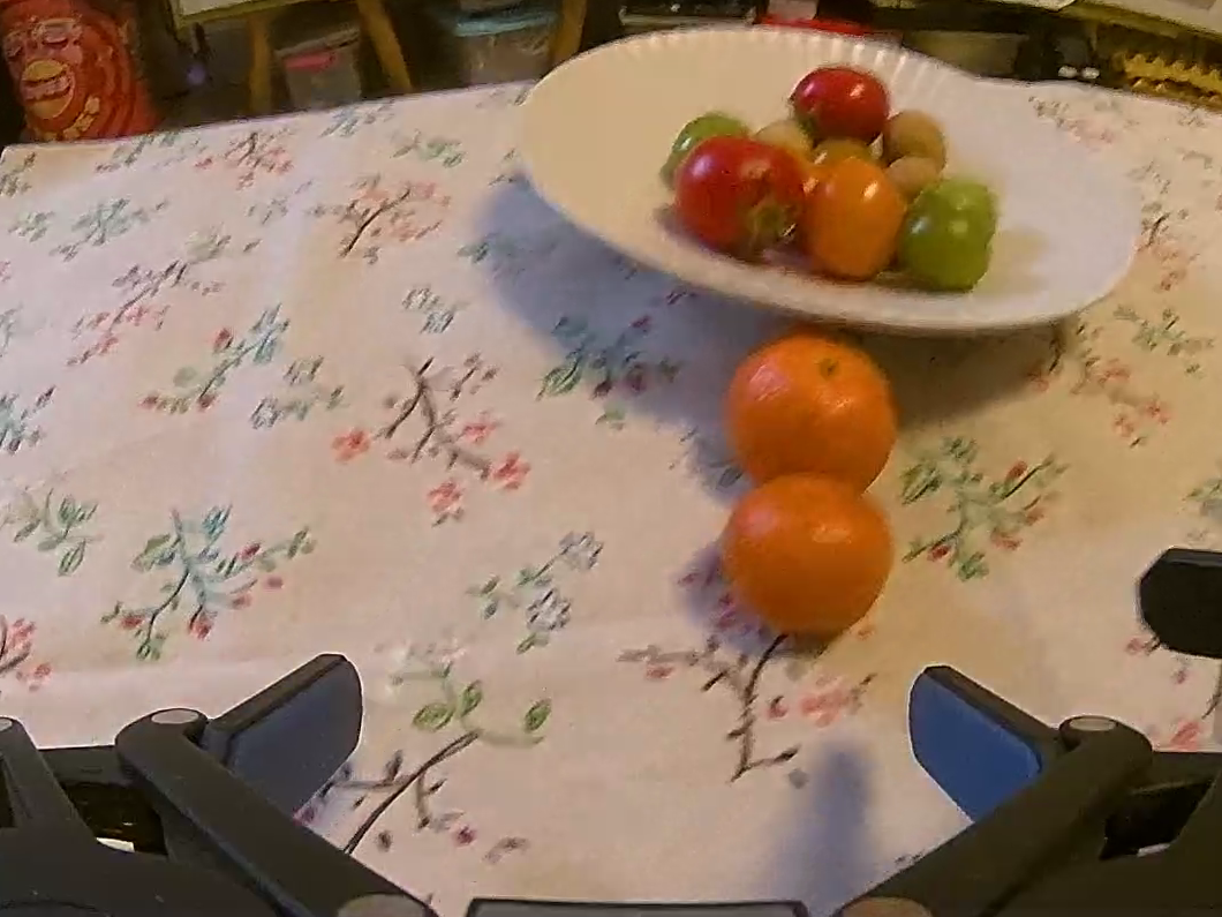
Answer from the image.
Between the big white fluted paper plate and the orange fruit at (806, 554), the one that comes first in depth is the orange fruit.
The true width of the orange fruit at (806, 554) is 36 millimetres.
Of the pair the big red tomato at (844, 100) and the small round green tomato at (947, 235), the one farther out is the big red tomato.
